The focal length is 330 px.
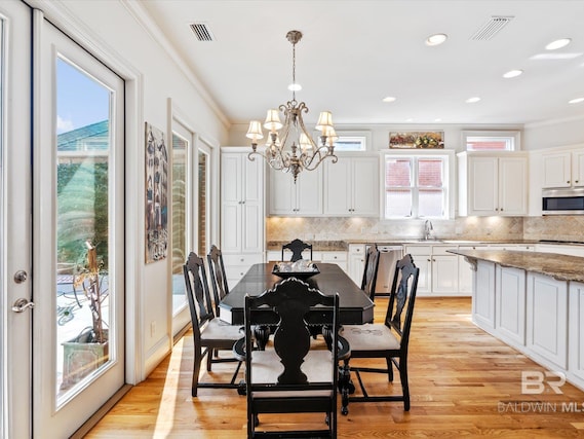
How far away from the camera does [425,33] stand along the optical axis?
2919mm

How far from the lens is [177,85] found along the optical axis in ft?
11.3

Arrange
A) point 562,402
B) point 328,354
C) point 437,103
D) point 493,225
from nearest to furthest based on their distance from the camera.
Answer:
point 328,354 < point 562,402 < point 437,103 < point 493,225

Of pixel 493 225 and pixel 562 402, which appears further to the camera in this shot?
pixel 493 225

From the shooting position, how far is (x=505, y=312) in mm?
3489

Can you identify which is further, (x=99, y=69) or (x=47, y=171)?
(x=99, y=69)

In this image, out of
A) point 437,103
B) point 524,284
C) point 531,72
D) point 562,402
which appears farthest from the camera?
point 437,103

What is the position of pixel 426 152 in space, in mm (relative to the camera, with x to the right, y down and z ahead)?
(2389, -1186, 5833)

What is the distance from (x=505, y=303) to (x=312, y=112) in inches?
145

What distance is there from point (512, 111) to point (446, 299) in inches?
124

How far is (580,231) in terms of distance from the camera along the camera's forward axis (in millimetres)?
5382

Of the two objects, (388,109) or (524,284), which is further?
(388,109)

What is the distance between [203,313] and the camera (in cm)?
253

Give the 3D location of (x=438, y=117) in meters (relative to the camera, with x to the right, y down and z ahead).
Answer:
(2.47, -1.71, 5.53)

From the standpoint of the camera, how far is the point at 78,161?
6.94 feet

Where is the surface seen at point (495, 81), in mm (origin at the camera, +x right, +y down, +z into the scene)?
(2475, -1675, 3989)

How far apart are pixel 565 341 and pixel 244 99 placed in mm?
4431

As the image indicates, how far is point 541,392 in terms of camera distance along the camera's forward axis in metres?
2.55

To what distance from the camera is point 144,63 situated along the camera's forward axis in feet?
8.92

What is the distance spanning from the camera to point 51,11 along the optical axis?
1724mm

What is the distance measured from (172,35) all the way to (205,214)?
98.1 inches

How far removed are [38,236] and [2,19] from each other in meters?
1.02

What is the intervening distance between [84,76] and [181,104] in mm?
1494
